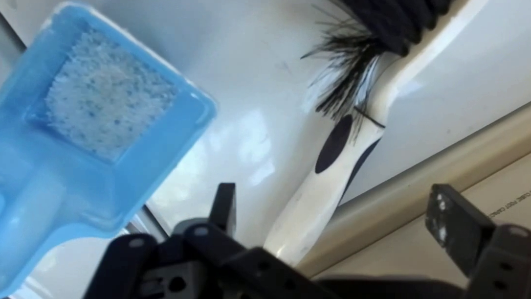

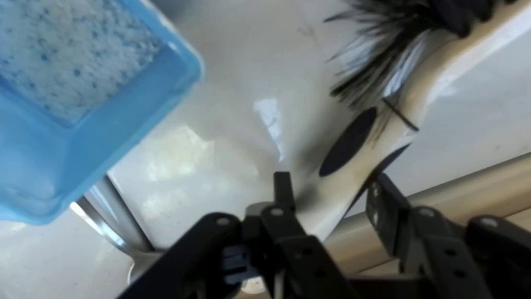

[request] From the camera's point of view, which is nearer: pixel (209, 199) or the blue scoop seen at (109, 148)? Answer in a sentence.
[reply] The blue scoop seen at (109, 148) is in front.
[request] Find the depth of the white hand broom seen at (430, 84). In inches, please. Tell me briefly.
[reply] Roughly 5.3 inches.
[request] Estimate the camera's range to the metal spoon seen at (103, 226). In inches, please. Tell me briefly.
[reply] Close to 6.5 inches.
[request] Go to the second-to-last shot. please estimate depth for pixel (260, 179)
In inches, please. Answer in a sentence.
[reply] Pixel (260, 179) sits about 8.5 inches away.
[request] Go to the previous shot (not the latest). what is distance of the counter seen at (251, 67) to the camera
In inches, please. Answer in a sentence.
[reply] It's about 7.1 inches away.
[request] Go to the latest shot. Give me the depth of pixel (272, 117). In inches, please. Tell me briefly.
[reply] Estimated at 6.2 inches.
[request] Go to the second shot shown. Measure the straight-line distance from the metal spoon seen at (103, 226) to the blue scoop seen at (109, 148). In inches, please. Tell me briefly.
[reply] Roughly 2.9 inches.
